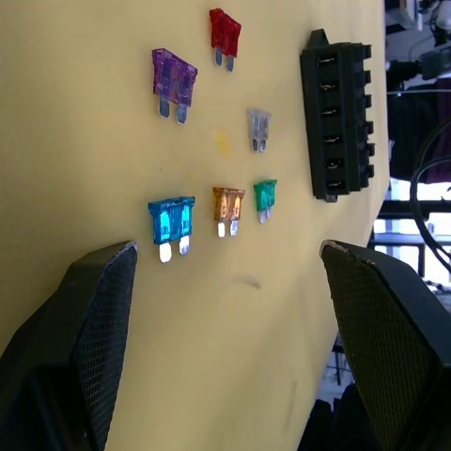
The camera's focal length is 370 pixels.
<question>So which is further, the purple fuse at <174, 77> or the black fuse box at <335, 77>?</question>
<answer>black fuse box</answer>
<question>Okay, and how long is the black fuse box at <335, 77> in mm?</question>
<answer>92</answer>
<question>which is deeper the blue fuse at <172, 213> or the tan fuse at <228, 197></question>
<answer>tan fuse</answer>
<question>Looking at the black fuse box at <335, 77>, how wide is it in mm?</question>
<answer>38</answer>
